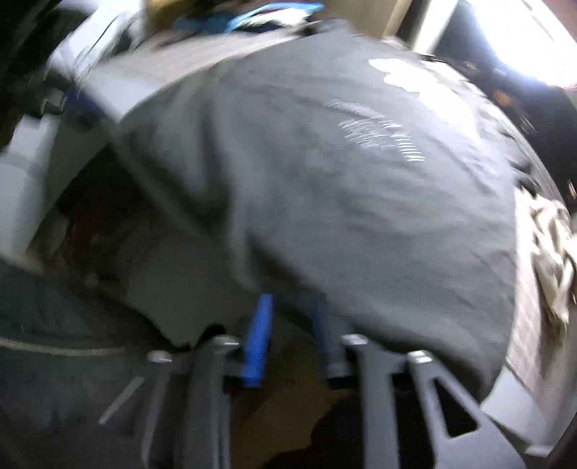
Input: From this vantage point, how far off is the surface at x=409, y=393?
Output: I'd estimate 0.051 m.
Input: Depth difference? the surface at x=190, y=113 vs. the surface at x=363, y=320.
Output: 0.060 m.
Input: distance from camera to the surface at x=239, y=97?
Output: That's 0.196 m.
Input: How far is it from the surface at x=239, y=97 over to the surface at x=363, y=320?
Output: The distance is about 0.233 m.
Input: Tell me how far into the scene the surface at x=371, y=115 sits, measured from the camera.
Output: I'd estimate 0.203 m.
Input: Is the gap between the camera and the surface at x=273, y=71 smaller than 0.5 m?
Output: yes
Input: distance camera the surface at x=394, y=126
Output: The camera is 0.201 m from the surface at x=394, y=126.
